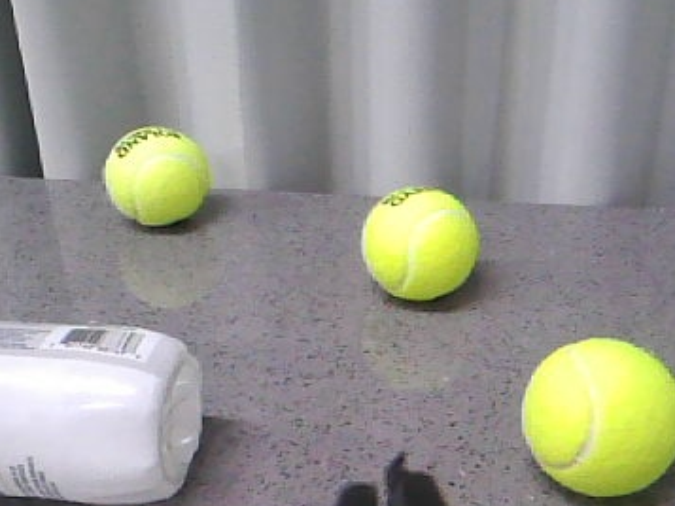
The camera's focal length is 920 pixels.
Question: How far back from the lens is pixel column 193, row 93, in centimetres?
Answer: Somewhere near 69.4 cm.

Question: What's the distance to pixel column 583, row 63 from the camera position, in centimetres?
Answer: I'd say 62.6 cm.

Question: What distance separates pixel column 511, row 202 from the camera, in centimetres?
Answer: About 68.5 cm from the camera.

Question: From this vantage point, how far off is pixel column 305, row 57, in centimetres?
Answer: I'd estimate 68.2 cm.

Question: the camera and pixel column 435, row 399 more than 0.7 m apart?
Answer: nope

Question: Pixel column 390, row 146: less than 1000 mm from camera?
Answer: yep

